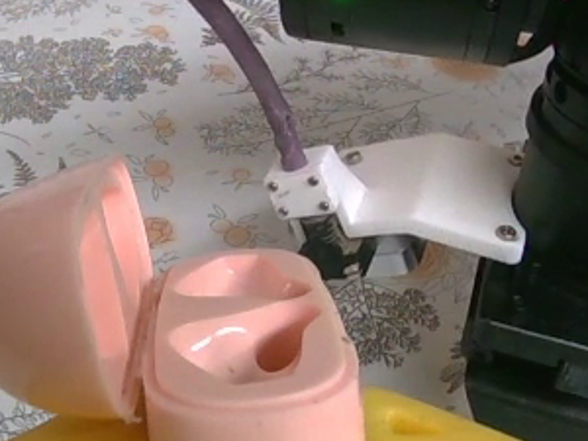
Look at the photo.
<question>Range to the lid at [53, 285]?</question>
<answer>around 6.3 cm</answer>
<question>What is the distance between the camera and the point at [196, 81]?</question>
<answer>around 44.2 cm</answer>
<question>Looking at this photo, what's the depth of the point at [140, 232]?</question>
<answer>around 9.6 cm</answer>
<question>what is distance between the case at [251, 432] and the lid at [53, 285]</question>
<answer>around 2.0 cm</answer>
